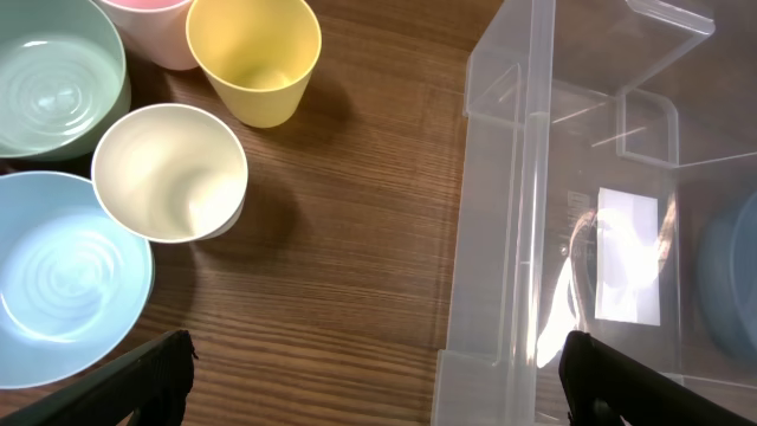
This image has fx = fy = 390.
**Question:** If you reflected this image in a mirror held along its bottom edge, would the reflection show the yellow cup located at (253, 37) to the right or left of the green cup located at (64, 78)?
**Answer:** Right

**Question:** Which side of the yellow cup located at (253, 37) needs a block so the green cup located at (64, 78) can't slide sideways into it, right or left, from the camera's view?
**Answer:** Left

